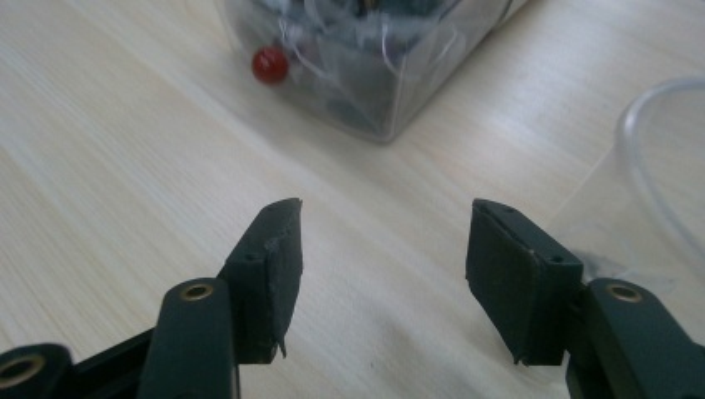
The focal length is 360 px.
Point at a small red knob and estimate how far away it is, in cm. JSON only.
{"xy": [270, 64], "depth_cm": 16.5}
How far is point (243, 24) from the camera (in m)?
0.17
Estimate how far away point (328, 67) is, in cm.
15.9
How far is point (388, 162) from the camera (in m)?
0.19
